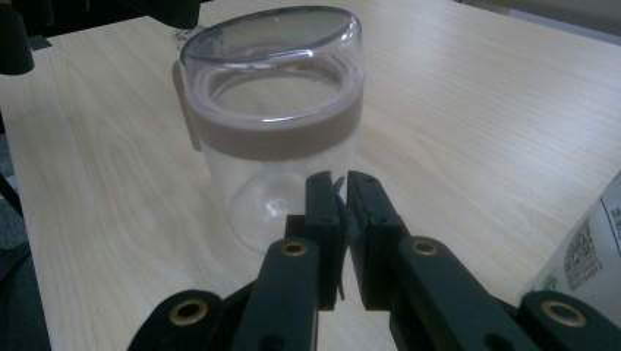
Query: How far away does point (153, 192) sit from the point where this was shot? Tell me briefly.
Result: From the lens, point (153, 192) is about 219 millimetres away.
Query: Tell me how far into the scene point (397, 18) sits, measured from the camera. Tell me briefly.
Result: The z-distance from the camera to point (397, 18) is 445 millimetres.
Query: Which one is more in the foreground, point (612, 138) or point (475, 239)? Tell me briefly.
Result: Comparing point (612, 138) and point (475, 239), the smaller distance from the camera belongs to point (475, 239).
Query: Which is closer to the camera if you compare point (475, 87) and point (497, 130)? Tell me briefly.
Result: Between point (475, 87) and point (497, 130), the one more in the foreground is point (497, 130).
